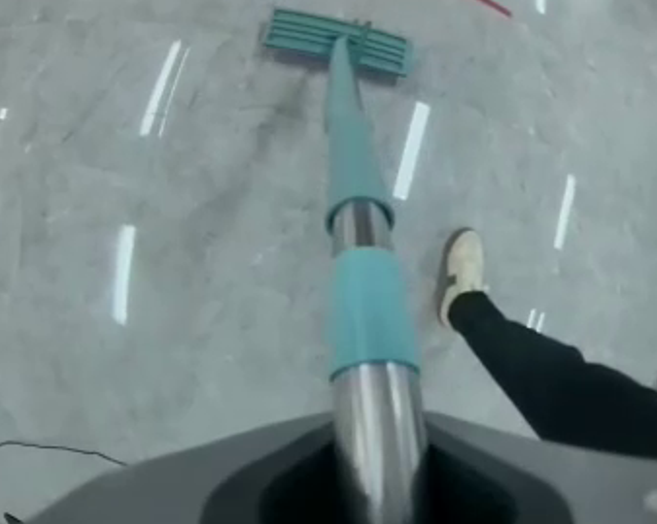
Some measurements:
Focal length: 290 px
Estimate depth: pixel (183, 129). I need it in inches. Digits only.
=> 23.8
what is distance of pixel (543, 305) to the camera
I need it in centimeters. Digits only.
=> 75.4
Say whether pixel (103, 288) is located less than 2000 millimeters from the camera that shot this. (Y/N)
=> Y
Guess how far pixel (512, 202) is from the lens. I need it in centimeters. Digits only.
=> 70.3
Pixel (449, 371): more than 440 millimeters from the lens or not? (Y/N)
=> Y
